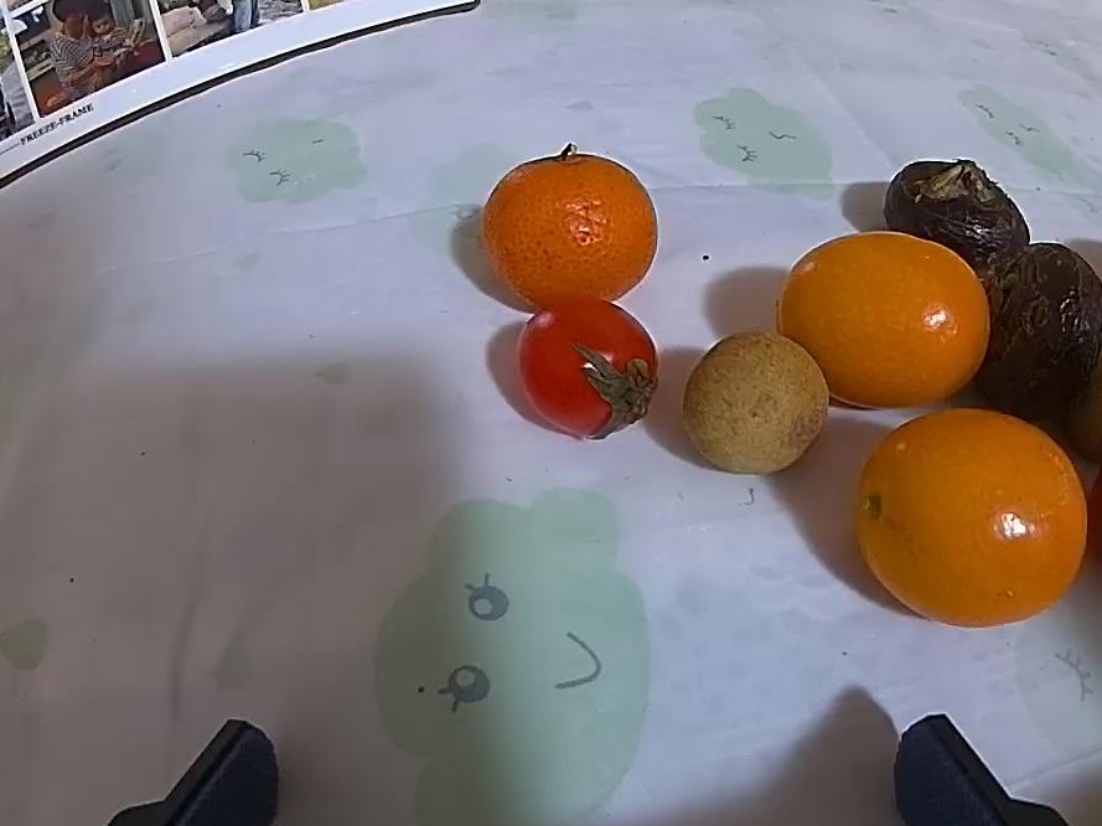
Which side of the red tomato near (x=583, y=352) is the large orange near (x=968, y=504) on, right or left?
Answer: right
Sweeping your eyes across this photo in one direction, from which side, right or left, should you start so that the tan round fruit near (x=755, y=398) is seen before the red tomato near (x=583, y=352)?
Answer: right
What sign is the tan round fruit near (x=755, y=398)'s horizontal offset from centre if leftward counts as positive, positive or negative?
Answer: negative
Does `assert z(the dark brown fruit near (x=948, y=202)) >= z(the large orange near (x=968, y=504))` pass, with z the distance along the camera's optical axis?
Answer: yes
